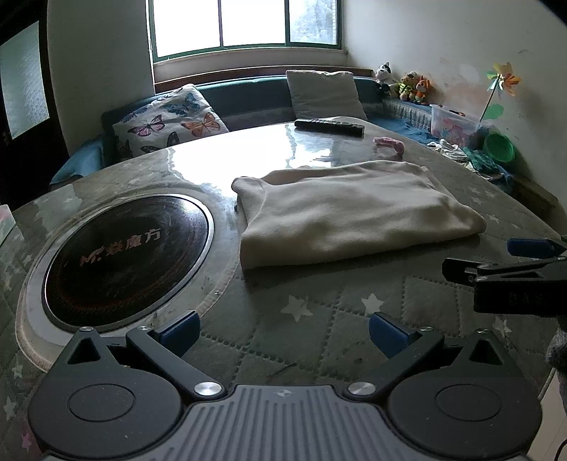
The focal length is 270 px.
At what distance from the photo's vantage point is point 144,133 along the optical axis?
1.249 m

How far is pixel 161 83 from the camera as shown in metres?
1.685

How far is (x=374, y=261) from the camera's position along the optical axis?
0.236 metres

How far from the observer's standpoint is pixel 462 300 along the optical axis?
0.641ft

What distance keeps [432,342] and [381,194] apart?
0.761 ft

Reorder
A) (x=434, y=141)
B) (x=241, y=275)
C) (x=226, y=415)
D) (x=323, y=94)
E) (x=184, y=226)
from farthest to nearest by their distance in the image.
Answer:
(x=323, y=94) → (x=434, y=141) → (x=184, y=226) → (x=241, y=275) → (x=226, y=415)

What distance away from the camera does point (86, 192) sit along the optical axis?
1.293 ft

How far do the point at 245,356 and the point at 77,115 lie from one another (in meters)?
2.119

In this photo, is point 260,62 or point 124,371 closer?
point 124,371

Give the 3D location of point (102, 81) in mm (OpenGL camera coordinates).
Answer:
(-1287, 1186, -1233)

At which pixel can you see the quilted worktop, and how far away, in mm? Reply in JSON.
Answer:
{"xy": [319, 319], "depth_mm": 192}

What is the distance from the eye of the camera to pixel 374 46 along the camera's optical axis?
198.2cm

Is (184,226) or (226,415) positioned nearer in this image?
(226,415)

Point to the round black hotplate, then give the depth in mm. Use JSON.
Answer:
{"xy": [124, 262], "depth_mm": 249}

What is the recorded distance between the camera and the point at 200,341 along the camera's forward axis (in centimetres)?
17.8

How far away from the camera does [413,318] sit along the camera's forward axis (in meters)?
0.186

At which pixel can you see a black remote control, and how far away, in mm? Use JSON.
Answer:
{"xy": [330, 127], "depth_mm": 565}

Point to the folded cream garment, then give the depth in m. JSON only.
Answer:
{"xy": [347, 209], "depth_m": 0.262}

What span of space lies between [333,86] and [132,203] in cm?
194.1

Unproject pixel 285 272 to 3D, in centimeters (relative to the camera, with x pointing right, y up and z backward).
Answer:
(0.0, -2.1, -23.0)

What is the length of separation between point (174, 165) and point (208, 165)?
0.076m
